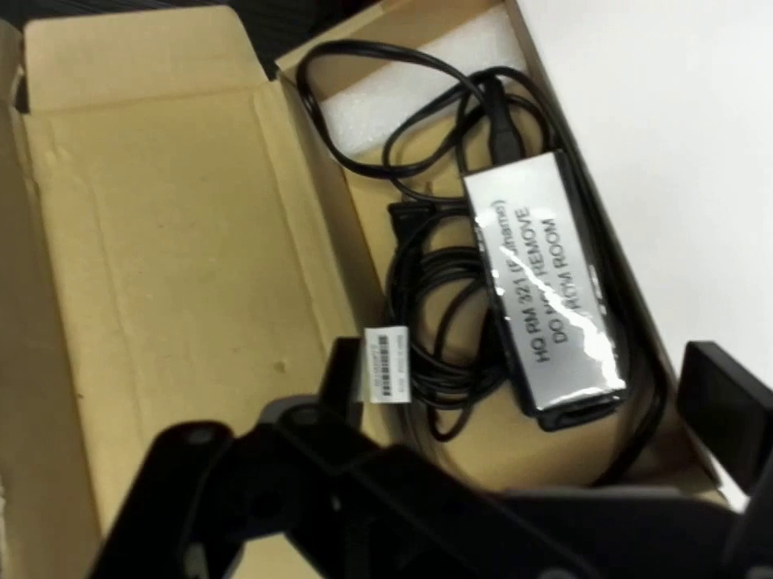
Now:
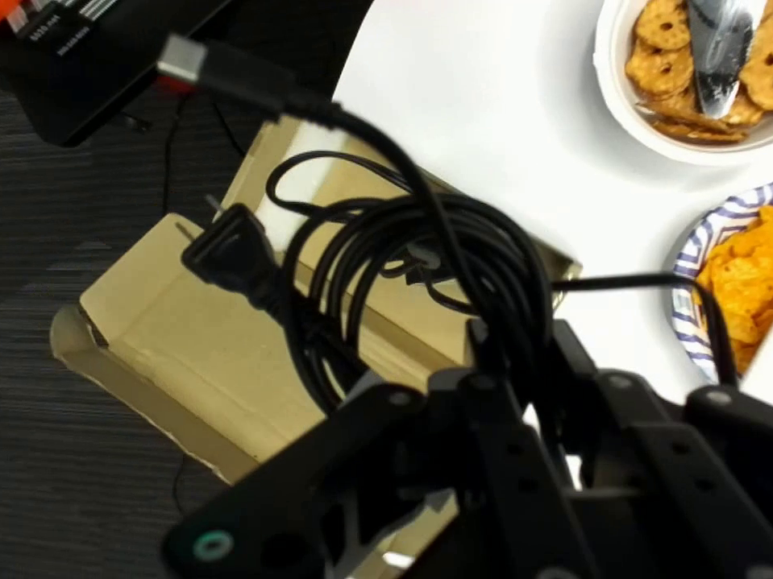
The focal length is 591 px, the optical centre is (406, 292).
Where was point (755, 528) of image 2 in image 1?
on the gripper
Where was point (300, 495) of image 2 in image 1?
on the gripper
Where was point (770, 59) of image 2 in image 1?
out of view
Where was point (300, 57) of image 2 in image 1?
hidden
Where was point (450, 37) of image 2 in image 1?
out of view
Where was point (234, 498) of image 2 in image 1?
on the gripper
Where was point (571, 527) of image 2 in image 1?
on the gripper
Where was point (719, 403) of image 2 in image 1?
on the gripper
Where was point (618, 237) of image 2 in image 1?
out of view
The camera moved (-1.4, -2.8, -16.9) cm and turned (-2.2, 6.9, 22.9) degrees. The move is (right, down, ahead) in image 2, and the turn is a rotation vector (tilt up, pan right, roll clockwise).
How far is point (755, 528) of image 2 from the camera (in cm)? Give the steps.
Match in image 1: it moves with the camera, so can't triangulate
Depth by eye ≈ 7.8 cm
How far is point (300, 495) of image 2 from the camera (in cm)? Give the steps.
Match in image 1: it moves with the camera, so can't triangulate
Depth by eye ≈ 9.3 cm
